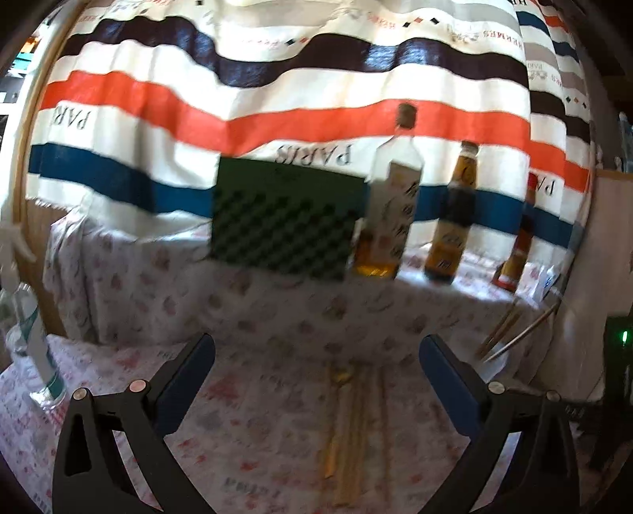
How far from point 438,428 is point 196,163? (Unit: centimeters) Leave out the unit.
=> 51.1
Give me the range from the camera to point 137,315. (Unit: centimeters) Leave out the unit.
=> 33.9
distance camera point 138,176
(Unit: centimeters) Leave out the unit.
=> 28.5
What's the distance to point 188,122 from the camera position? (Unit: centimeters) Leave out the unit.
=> 28.8
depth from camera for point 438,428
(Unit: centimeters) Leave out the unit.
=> 23.9
